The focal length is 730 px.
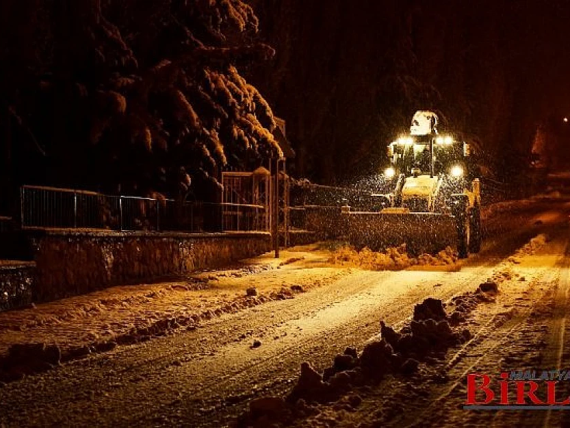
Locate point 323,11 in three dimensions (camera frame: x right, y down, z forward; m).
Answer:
(2.20, -11.60, 41.85)

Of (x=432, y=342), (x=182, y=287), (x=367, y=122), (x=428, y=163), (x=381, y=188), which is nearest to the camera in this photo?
(x=432, y=342)

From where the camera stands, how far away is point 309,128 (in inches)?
1584

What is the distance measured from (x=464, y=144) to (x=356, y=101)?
17.0 metres

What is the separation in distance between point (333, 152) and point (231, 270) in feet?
74.5

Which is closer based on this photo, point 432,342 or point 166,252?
point 432,342

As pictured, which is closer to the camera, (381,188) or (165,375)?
(165,375)

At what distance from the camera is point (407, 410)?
668cm

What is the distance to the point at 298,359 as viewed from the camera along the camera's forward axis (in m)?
8.90

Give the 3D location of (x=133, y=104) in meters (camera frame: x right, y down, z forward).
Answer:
(-3.70, -2.68, 17.82)

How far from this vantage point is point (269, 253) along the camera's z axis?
25.1 meters

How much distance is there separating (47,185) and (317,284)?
7.19 m

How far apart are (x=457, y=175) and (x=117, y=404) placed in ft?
70.8

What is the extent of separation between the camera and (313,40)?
4141 cm

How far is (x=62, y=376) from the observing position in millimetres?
8369

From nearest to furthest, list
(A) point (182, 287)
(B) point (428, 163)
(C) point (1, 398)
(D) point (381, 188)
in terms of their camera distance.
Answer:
(C) point (1, 398), (A) point (182, 287), (B) point (428, 163), (D) point (381, 188)

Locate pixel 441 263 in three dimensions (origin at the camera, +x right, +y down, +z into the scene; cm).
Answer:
(431, 137, 2003)

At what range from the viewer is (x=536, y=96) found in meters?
65.4

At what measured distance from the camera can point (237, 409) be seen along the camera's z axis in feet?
22.4

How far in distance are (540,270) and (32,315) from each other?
485 inches

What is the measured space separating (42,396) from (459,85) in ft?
149

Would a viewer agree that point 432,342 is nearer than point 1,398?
No

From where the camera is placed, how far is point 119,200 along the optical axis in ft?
56.7
